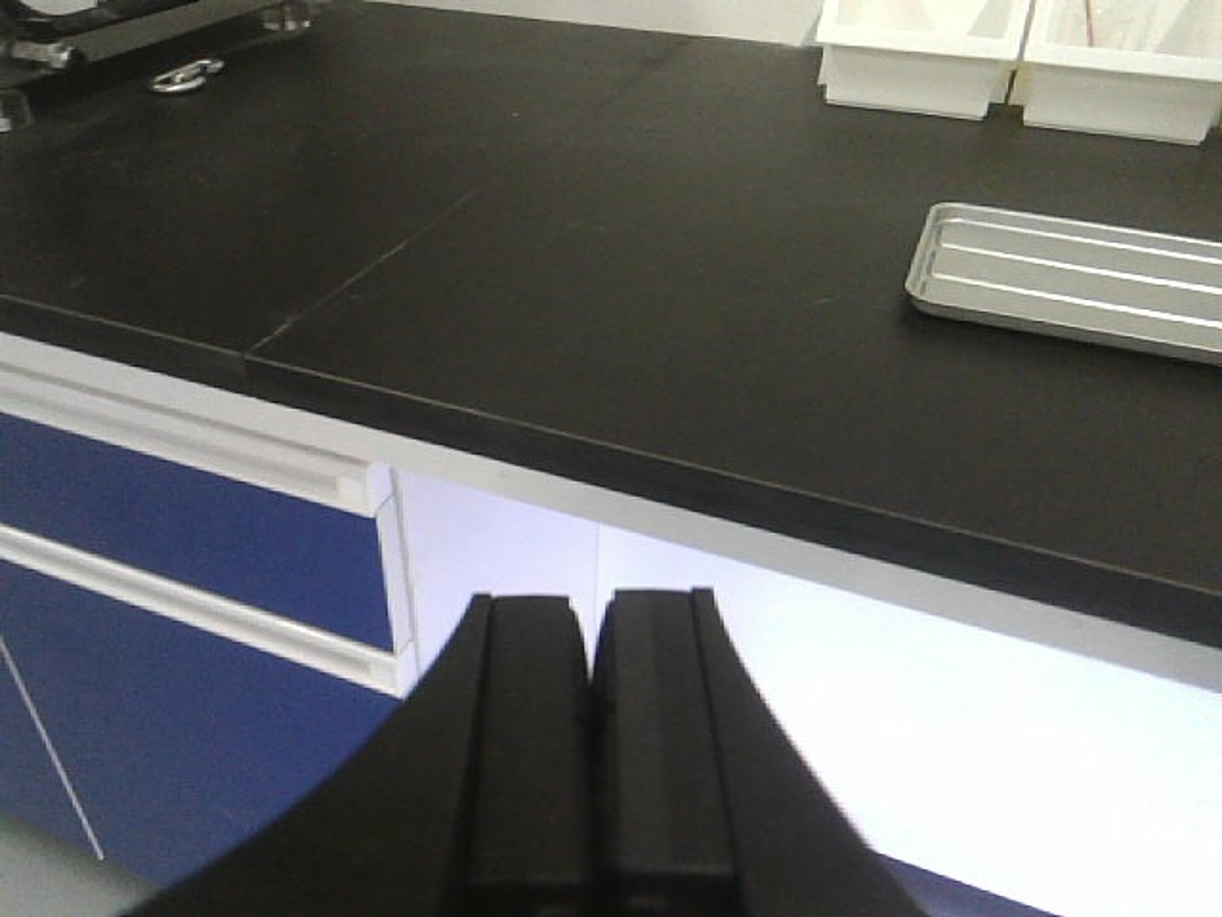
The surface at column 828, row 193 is 0.0 cm above the counter.
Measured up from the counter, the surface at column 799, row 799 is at 16.1 cm.
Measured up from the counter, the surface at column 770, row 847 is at 16.3 cm.
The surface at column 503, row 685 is 15.2 cm above the counter.
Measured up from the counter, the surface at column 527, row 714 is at 15.3 cm.
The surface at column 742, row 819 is 16.1 cm above the counter.
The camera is 23.2 cm above the counter.
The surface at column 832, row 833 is 16.3 cm above the counter.
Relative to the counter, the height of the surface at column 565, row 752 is 15.5 cm.
